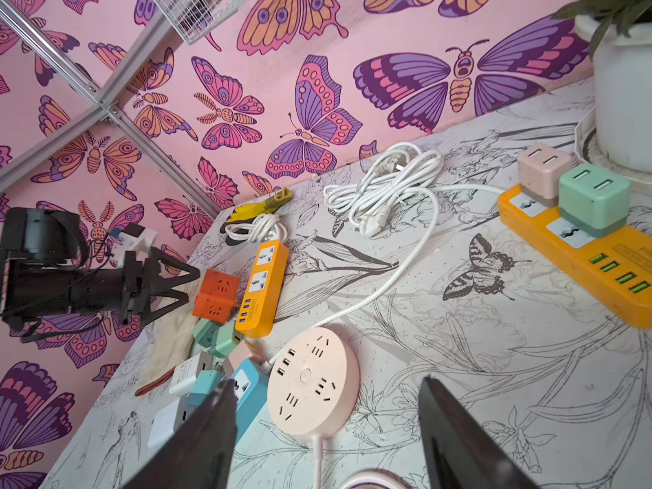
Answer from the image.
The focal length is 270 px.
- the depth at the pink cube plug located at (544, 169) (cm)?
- ~24.7 centimetres
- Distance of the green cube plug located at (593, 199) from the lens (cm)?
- ~21.1 centimetres
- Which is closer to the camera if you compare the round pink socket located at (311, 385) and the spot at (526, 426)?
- the spot at (526, 426)
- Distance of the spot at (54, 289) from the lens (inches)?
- ~13.1 inches
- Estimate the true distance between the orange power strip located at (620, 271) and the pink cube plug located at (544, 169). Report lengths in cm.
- ~9.5 centimetres
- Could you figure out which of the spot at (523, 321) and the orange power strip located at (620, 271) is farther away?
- the spot at (523, 321)
